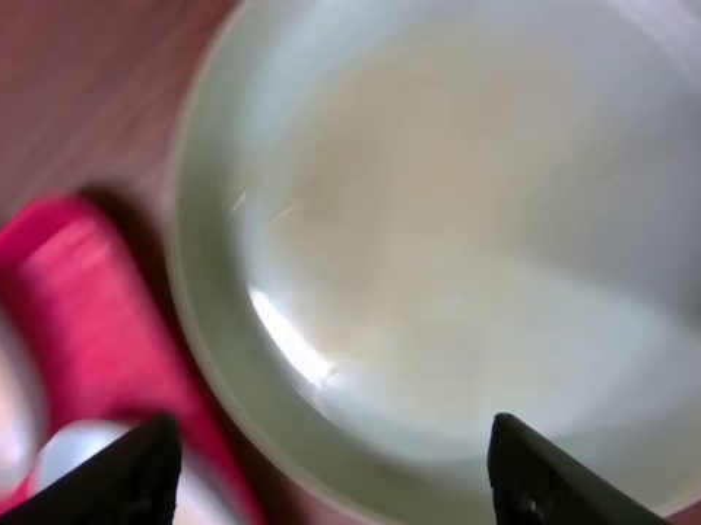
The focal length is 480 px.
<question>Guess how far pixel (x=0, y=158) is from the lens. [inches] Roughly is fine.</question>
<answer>10 in.</answer>
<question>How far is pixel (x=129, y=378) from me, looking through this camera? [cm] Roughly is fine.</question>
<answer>25 cm.</answer>
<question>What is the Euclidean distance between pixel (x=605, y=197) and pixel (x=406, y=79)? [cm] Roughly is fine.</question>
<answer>7 cm.</answer>
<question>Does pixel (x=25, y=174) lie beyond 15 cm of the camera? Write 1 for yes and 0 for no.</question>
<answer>1</answer>
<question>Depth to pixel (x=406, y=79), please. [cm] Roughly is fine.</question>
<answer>15 cm.</answer>
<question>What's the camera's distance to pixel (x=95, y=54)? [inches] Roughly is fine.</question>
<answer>8 in.</answer>
